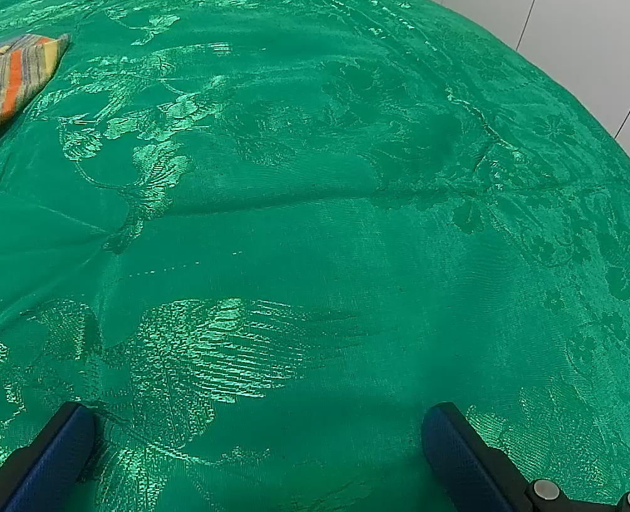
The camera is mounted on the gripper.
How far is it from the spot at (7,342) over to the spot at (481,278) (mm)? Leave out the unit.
156
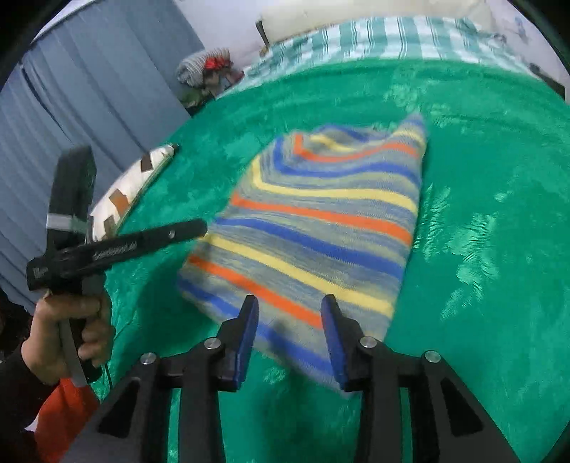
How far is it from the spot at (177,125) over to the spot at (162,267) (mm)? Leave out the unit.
1554
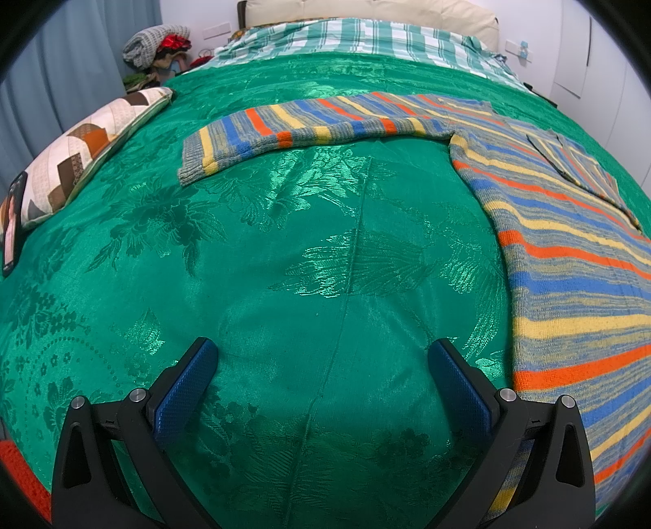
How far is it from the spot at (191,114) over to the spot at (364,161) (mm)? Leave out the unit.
275
